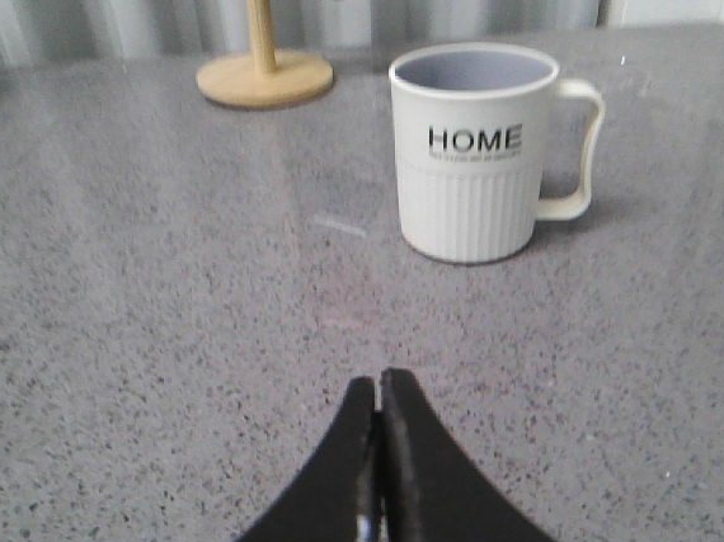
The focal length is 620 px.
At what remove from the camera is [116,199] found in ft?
1.384

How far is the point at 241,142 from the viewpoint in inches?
19.36

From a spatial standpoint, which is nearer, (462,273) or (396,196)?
(462,273)

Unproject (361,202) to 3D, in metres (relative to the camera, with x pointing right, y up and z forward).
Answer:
(0.000, 0.045, 0.406)

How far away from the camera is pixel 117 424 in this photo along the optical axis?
264 mm

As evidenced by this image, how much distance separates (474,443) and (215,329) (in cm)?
13.7

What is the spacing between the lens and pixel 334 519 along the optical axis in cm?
7.1

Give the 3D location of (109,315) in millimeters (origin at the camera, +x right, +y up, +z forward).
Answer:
(-128, -22, 322)

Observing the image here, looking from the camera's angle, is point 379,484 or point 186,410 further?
point 186,410

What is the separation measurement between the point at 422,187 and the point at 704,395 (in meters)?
0.159

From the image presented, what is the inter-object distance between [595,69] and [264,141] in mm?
334

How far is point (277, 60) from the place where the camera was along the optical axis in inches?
24.69

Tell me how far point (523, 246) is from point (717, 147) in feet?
0.661

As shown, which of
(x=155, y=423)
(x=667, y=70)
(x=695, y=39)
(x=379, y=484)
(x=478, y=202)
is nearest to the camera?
(x=379, y=484)

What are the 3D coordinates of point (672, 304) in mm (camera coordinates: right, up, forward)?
(153, -16, 309)

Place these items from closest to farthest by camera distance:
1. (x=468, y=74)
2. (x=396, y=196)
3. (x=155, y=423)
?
(x=155, y=423), (x=468, y=74), (x=396, y=196)

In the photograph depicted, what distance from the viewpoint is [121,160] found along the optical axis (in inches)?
18.62

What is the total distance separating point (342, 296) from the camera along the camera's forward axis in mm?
326

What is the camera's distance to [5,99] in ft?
1.968

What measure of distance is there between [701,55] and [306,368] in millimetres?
559

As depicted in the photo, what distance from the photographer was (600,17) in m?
0.747

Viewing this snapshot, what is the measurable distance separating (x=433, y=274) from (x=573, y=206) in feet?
0.307

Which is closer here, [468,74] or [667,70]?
[468,74]
